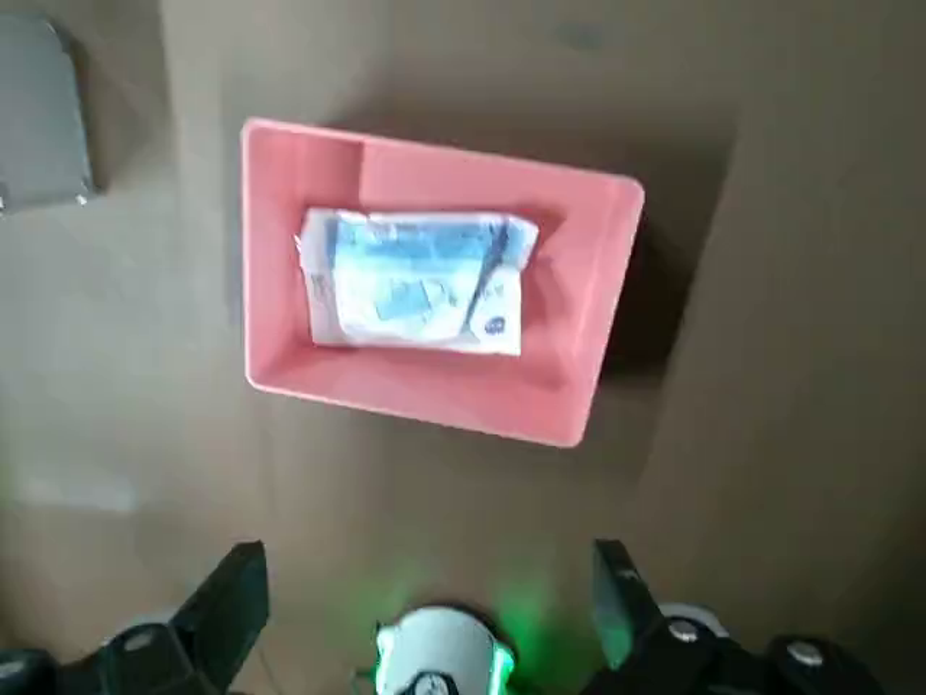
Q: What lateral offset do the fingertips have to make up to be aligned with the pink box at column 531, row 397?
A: 7.6 cm to the right
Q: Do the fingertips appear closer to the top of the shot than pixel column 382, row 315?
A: no
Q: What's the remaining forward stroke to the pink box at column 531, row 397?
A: 42.5 cm
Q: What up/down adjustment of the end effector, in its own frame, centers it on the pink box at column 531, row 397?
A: 4.4 cm down
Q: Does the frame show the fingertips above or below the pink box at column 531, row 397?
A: below
